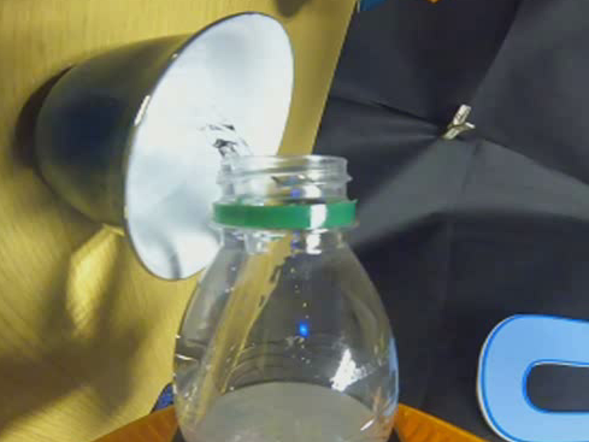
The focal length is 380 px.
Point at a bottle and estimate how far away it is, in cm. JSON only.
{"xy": [286, 346], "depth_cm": 8.7}
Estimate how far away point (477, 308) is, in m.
0.483
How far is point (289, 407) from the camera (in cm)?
8.7
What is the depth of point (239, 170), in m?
0.088
